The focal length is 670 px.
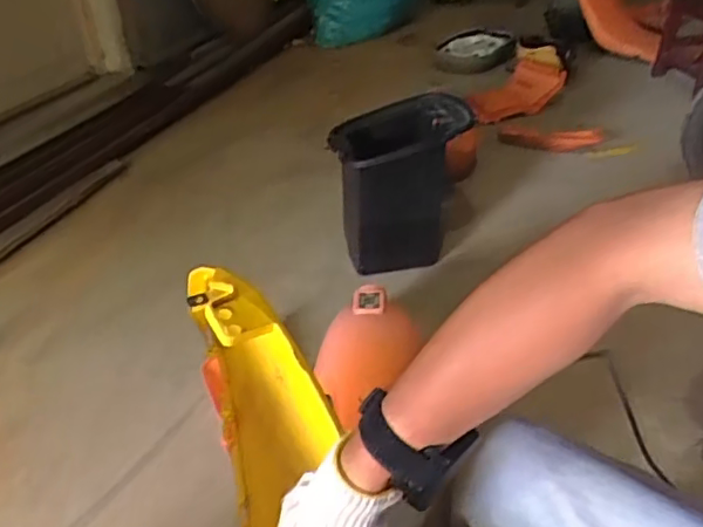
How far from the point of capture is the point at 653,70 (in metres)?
2.604

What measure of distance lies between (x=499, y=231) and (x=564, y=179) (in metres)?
0.364

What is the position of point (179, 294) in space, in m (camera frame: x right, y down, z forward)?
(-0.407, 0.074, 1.588)

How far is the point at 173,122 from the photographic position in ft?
7.826

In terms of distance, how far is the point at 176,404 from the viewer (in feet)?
4.166

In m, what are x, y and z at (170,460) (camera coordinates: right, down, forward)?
(-0.304, 0.332, 1.126)

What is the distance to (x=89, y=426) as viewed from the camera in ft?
3.993

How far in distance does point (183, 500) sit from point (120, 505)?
0.103 metres

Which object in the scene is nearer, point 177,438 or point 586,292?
point 586,292

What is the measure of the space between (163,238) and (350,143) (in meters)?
0.647

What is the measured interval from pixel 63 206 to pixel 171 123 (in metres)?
0.558

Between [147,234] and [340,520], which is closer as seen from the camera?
[340,520]

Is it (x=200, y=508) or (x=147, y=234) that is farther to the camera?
(x=147, y=234)

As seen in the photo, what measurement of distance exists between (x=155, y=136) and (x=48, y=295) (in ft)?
2.760

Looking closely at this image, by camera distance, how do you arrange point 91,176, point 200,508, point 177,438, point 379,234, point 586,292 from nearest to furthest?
point 586,292 → point 200,508 → point 177,438 → point 379,234 → point 91,176

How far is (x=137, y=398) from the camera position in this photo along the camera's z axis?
128.6 centimetres

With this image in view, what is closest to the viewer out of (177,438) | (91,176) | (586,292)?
(586,292)

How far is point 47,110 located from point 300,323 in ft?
5.304

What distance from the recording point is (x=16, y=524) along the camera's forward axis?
3.507ft

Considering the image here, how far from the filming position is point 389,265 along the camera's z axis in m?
1.623

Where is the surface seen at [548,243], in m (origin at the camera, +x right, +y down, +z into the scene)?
(0.118, -0.012, 0.401)

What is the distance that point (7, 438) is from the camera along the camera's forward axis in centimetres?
114.8

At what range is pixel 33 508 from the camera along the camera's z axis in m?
1.092
